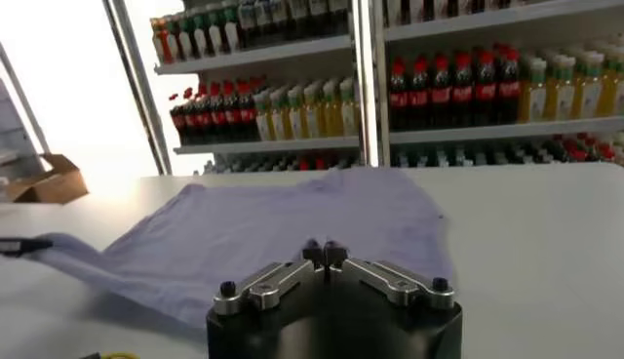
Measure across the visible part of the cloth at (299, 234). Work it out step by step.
Physical size ≈ 52.9 cm
Edges: (80, 279), (436, 207)
Size in the image = √((436 − 80)² + (279 − 207)²) = 363 px
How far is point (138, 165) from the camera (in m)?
2.521
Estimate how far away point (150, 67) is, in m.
2.127
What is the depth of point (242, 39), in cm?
128.5
